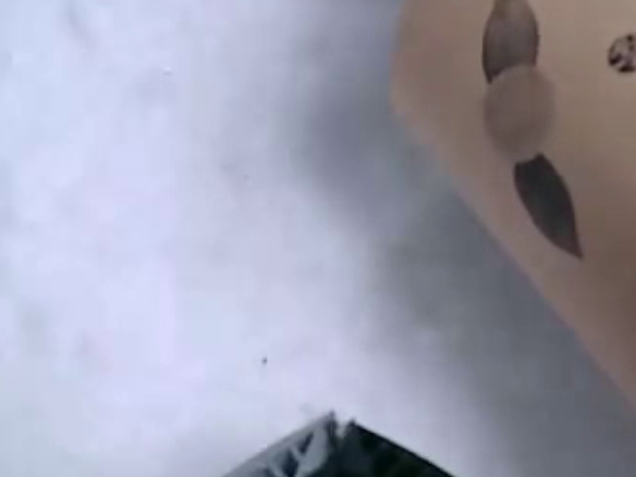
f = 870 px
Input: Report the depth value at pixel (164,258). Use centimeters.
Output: 16.3 cm
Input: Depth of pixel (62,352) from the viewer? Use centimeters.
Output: 16.2 cm
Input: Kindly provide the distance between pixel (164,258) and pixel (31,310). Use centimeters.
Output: 2.7 cm
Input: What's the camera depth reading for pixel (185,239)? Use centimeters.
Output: 16.3 cm
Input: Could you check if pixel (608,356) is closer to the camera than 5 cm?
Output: no
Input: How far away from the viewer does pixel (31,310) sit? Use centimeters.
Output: 16.6 cm
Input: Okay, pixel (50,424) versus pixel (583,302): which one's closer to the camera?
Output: pixel (583,302)
